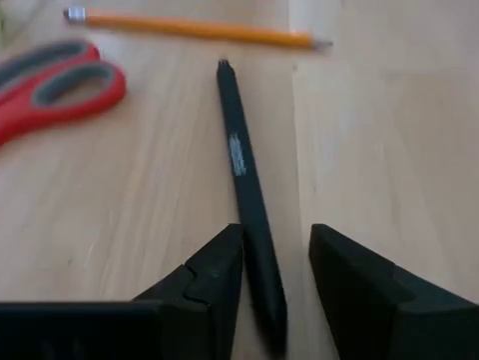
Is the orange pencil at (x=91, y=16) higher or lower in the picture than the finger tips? higher
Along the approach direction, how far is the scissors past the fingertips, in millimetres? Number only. 35
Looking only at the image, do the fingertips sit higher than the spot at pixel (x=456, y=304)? yes
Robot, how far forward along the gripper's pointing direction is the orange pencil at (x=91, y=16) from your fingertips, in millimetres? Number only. 100
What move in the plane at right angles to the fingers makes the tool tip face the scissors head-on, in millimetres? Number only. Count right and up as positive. -106, 38
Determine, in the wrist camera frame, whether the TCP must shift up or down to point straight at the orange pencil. up
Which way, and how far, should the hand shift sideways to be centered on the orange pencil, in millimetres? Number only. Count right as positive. -95
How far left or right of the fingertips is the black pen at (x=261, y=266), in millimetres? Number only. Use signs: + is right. -6
